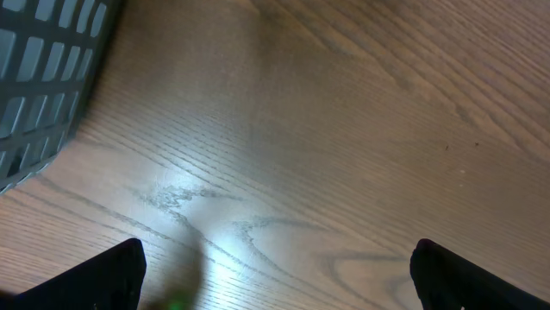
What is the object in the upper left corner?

A grey plastic basket with slots

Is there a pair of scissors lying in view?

No, there isn't.

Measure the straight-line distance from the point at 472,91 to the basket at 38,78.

About 394 millimetres.

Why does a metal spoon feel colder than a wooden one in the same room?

Metal conducts heat away from your hand faster than wood does.

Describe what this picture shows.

A brown wood-grain surface with part of a grey slotted plastic basket at one corner, and two black gripper tips reaching in from the bottom edge.

